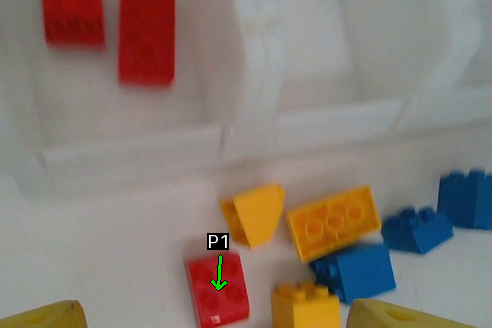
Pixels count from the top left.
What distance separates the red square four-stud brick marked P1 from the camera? Roughly 20.6 centimetres from the viewpoint.
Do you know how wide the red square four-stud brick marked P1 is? Around 3.3 centimetres across.
